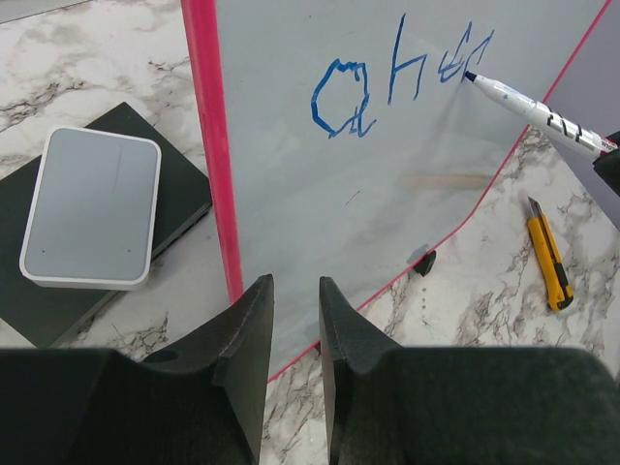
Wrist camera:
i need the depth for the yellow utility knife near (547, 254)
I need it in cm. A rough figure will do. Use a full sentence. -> The distance between the lens and the yellow utility knife near (547, 254) is 49 centimeters.
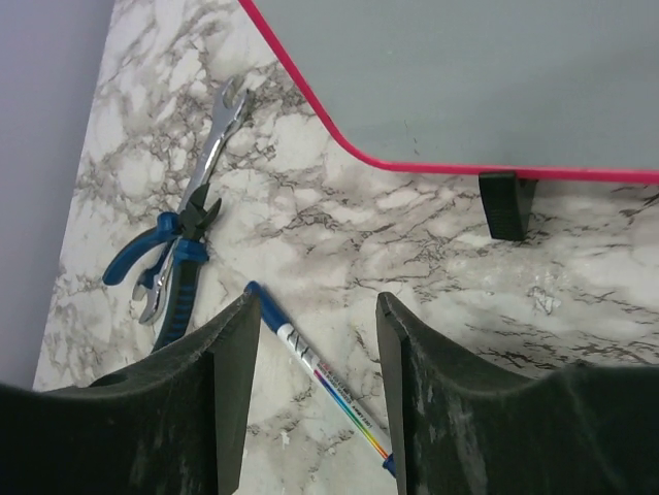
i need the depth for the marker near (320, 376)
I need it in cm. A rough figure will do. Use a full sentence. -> The distance between the lens and the marker near (320, 376) is 22 centimeters.
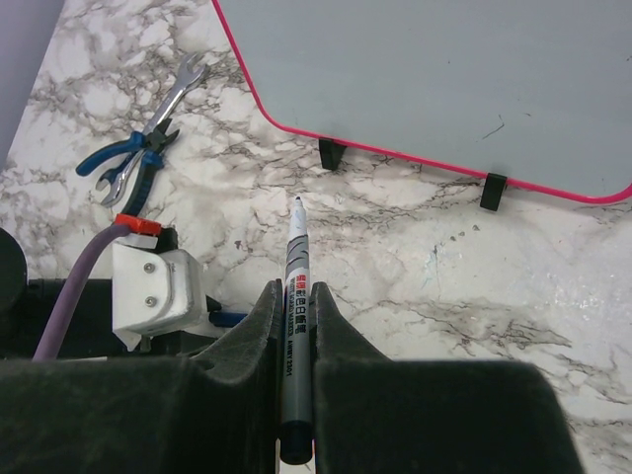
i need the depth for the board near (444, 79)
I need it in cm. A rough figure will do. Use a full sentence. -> The distance between the lens and the board near (444, 79) is 24 centimeters.
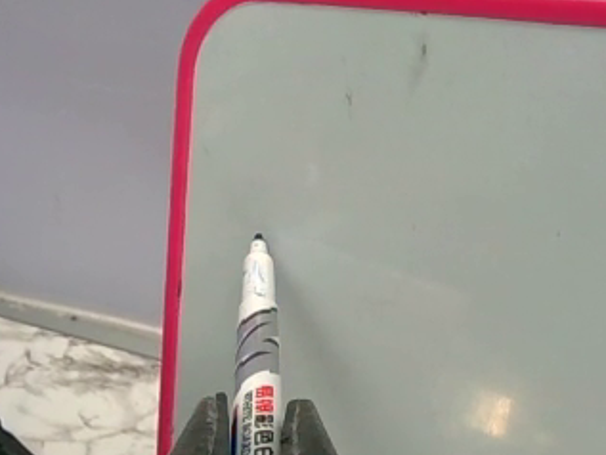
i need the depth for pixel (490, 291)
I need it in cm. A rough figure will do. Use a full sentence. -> The distance between the lens and pixel (490, 291) is 18 centimeters.
